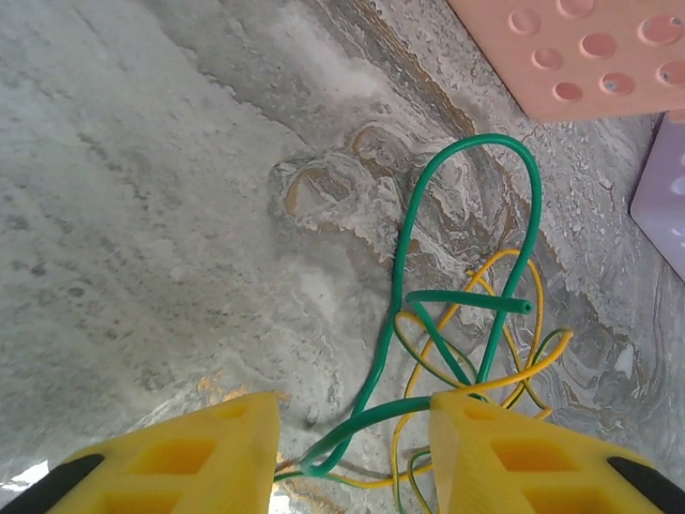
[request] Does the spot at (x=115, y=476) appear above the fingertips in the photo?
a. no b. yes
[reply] a
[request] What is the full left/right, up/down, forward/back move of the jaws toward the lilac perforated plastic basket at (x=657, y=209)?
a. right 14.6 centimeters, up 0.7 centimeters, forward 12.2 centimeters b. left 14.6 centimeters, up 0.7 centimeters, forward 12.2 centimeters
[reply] a
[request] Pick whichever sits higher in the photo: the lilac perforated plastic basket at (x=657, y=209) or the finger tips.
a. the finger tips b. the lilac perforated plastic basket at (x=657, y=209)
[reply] b
